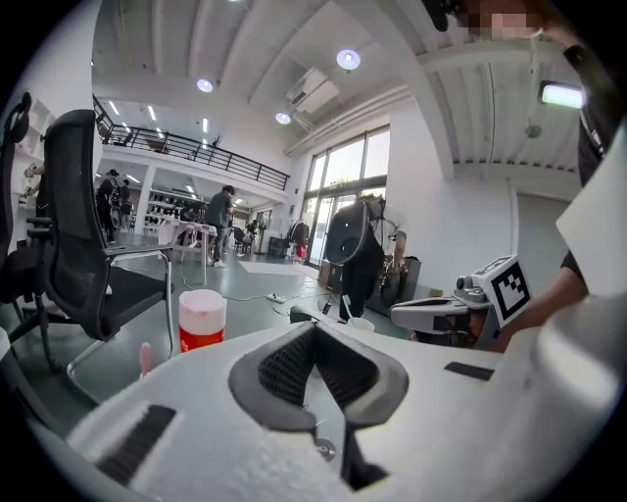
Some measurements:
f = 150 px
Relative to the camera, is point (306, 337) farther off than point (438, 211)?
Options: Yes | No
No
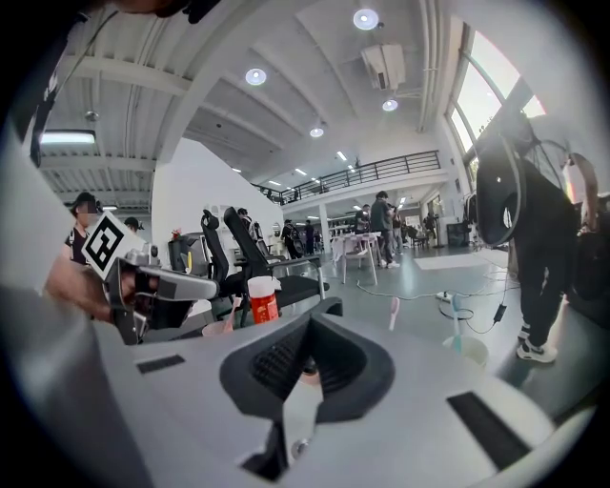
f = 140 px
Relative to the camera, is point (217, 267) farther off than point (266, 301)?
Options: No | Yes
Yes
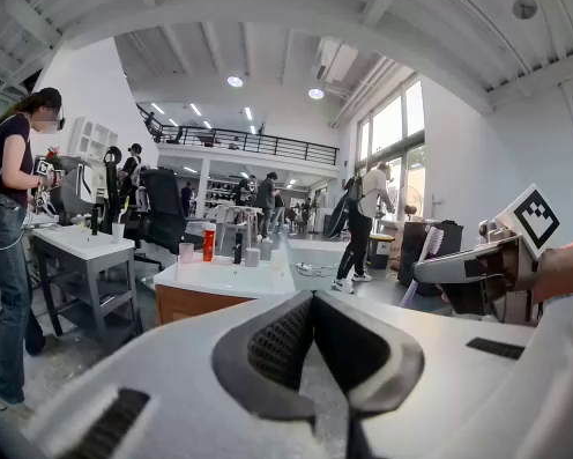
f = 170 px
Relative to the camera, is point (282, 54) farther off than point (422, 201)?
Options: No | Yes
Yes
